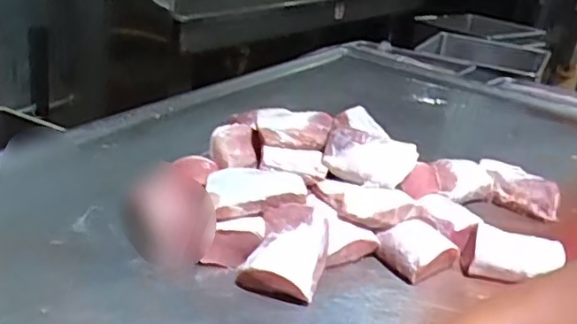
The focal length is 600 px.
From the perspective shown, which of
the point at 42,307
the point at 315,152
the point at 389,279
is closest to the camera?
the point at 42,307

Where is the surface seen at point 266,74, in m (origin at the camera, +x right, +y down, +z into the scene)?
(-0.083, -0.335, 2.304)

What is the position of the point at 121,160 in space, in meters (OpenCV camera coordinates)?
(-0.410, -0.003, 1.475)

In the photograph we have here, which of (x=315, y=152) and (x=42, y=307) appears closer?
(x=42, y=307)

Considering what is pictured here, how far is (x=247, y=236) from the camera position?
3.317ft

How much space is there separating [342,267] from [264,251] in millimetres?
149

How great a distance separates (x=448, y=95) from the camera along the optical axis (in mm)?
2216

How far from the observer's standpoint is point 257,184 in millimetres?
1111

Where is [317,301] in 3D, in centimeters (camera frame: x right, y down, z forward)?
(4.6, 22.2, 95.5)

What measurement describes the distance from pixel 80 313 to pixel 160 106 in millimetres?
869

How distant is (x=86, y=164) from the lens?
1.469 meters

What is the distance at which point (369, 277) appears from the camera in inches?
40.70

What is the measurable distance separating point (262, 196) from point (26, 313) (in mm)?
427

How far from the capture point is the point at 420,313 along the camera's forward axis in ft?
3.107

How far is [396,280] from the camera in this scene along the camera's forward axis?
1.038 metres

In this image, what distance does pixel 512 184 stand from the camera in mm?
1332

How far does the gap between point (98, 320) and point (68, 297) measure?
71 millimetres

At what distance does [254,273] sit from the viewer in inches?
37.56

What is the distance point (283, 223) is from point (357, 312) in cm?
19.0

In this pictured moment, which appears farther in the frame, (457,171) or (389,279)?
(457,171)

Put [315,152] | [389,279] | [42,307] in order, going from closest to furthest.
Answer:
1. [42,307]
2. [389,279]
3. [315,152]

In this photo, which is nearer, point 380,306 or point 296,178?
point 380,306

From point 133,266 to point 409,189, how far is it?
1.736 feet
